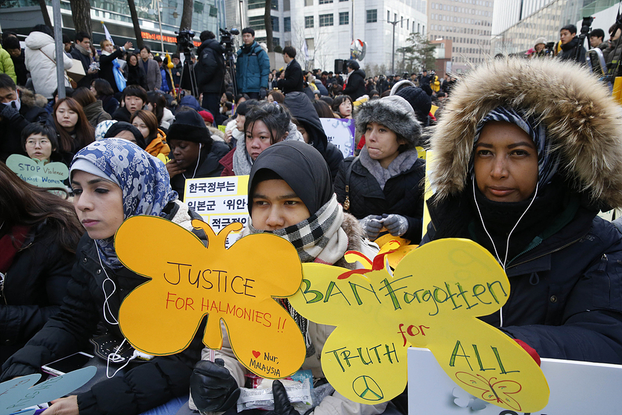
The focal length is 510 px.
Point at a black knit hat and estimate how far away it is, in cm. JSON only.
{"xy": [189, 128], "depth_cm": 240.8}
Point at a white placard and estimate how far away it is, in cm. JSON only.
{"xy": [219, 201], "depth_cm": 208.2}
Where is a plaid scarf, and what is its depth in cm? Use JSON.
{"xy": [313, 248], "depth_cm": 123.8}
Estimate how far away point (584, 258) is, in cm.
116.3
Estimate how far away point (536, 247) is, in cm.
118.9
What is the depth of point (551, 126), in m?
1.176
